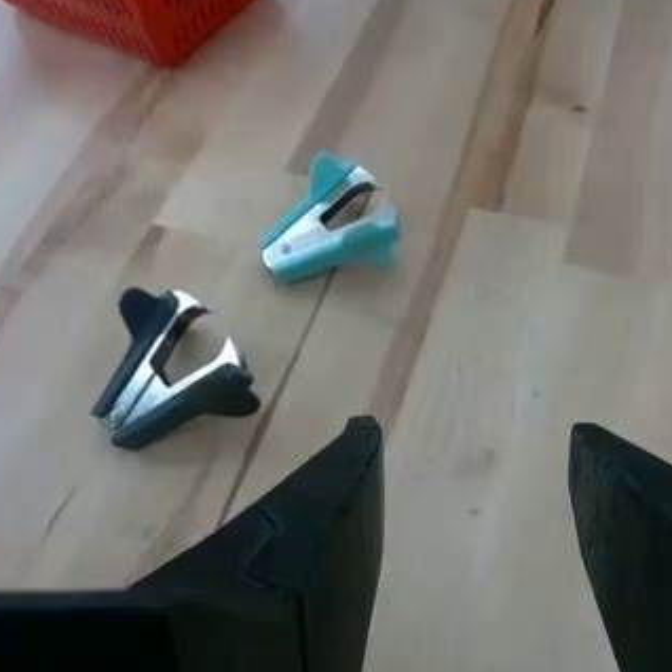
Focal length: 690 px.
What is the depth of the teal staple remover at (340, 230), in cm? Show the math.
Actual size ≈ 4.7 cm
Endpoints: (311, 276), (373, 180)
Size in the image = √((373 − 311)² + (276 − 180)²) = 114 px
Distance from the camera = focal length × actual size / size in the image = 690 × 4.7 / 114 = 28.4 cm
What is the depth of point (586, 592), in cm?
21.0
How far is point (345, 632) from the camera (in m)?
0.078
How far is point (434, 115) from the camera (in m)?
0.328
